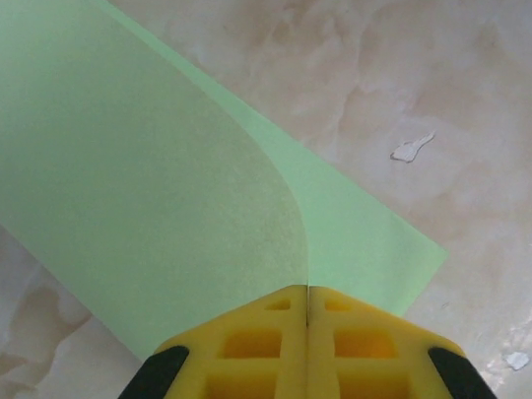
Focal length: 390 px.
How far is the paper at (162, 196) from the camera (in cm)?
15.0
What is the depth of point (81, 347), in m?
0.15
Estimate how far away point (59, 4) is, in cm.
16.4
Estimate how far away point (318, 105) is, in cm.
14.7
